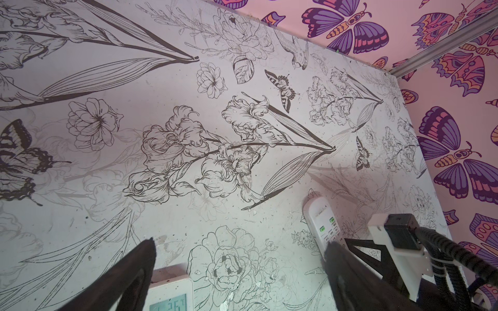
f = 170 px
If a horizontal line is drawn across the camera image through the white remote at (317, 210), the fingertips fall below it.
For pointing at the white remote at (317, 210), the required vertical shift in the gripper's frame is down.
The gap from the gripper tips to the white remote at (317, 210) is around 0.263 metres.
